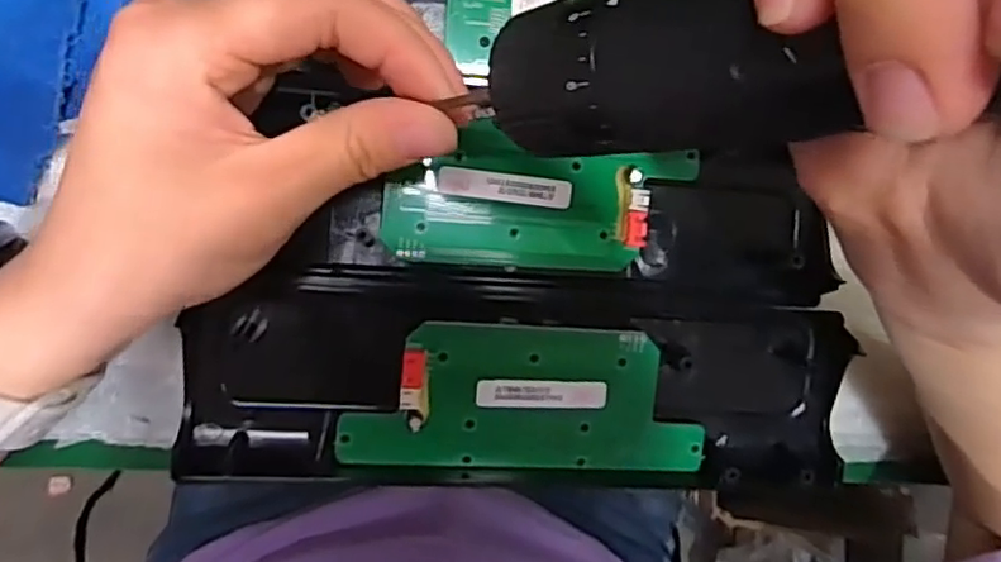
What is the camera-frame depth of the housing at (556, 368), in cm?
28.2
